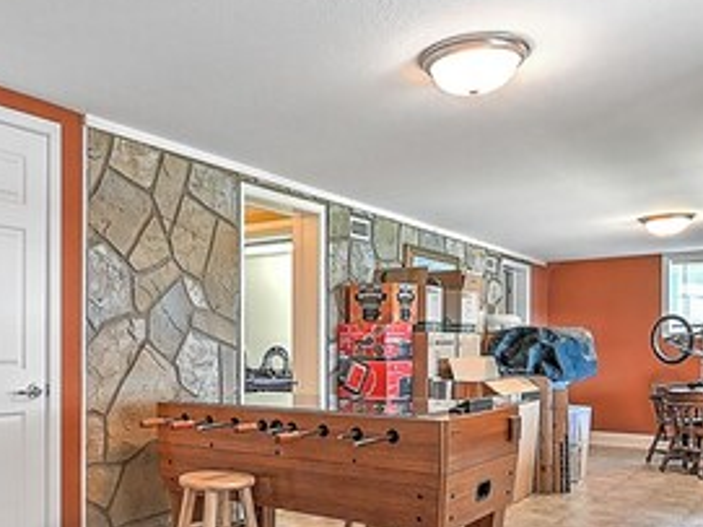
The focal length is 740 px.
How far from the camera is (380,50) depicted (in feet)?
10.0

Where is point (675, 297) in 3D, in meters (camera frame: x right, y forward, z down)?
(3.70, 9.44, 0.46)

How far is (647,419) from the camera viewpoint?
9372 millimetres

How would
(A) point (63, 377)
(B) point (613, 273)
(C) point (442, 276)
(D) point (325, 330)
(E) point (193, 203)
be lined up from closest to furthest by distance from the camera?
(A) point (63, 377), (E) point (193, 203), (D) point (325, 330), (C) point (442, 276), (B) point (613, 273)

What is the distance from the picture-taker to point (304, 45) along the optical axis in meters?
2.96

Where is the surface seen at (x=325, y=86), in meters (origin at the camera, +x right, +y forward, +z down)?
(-0.14, 3.43, -0.77)

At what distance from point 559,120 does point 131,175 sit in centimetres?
220

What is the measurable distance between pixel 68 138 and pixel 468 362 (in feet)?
11.8

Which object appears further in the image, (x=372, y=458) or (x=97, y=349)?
(x=97, y=349)

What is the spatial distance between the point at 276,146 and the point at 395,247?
2.45m

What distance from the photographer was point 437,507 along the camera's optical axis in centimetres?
263

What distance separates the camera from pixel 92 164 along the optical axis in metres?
3.62

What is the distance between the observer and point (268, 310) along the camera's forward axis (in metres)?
7.92

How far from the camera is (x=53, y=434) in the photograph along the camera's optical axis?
3217 millimetres

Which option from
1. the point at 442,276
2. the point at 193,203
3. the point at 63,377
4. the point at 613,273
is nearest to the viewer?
the point at 63,377

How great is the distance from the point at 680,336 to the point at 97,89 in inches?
291

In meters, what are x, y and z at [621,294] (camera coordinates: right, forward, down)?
(3.18, 9.69, 0.44)

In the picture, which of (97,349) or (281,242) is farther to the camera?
(281,242)

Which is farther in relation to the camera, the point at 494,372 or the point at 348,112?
the point at 494,372

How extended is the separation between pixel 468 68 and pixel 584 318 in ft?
24.4

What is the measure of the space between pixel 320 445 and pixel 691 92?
7.49 ft

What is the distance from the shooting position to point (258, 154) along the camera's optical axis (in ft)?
14.8

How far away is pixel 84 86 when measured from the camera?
3229 mm
